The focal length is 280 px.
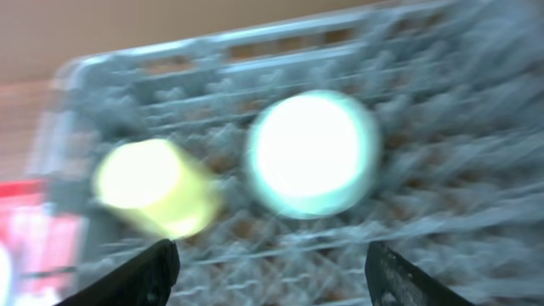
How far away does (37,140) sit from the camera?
1.274 feet

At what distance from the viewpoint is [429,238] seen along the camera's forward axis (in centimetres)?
26.4

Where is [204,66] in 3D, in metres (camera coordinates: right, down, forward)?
(-0.075, -0.098, 0.318)

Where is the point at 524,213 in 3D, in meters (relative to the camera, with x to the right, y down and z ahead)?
(0.241, 0.058, 0.258)

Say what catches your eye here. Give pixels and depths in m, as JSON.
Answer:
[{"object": "yellow cup", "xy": [157, 187], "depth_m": 0.208}, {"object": "upturned pale bowl", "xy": [314, 153], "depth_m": 0.229}]

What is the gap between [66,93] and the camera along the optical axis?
284mm

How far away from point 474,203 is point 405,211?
6.5 cm

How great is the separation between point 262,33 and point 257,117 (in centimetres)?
9.5

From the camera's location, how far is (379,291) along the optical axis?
8.3cm

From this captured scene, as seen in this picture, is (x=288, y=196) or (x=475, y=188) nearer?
(x=288, y=196)

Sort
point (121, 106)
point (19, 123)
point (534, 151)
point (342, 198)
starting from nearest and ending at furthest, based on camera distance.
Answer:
point (342, 198), point (534, 151), point (121, 106), point (19, 123)

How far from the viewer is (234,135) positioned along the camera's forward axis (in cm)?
33.3

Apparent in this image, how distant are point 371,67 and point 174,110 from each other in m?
0.251

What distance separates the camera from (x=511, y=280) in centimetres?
23.7

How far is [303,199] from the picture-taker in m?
0.225

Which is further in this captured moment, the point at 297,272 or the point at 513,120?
the point at 513,120

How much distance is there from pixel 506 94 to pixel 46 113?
600 mm

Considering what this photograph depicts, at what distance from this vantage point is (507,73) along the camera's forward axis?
0.299m
